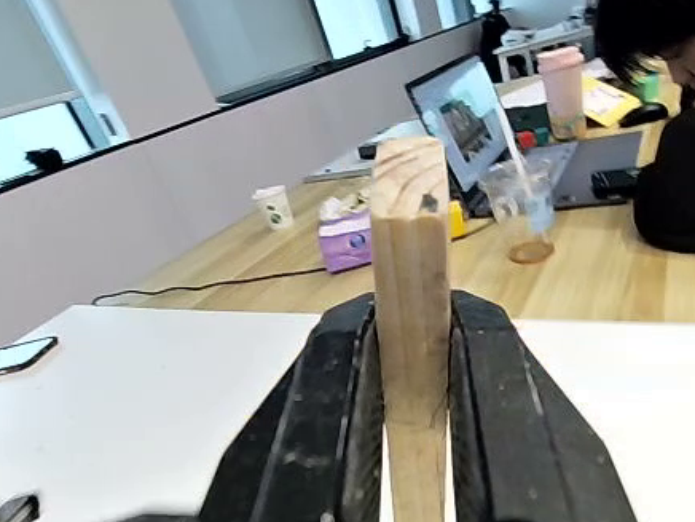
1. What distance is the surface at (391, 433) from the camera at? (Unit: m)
Roughly 0.095 metres.
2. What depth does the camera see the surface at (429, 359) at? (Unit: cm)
8.5 centimetres, roughly.
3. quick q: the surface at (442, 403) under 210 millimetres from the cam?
Yes
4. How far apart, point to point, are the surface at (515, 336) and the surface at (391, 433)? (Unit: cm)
Around 3.5 centimetres.
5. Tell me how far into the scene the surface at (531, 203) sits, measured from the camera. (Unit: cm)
Approximately 62.3 centimetres.
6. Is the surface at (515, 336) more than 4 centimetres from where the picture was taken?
Yes
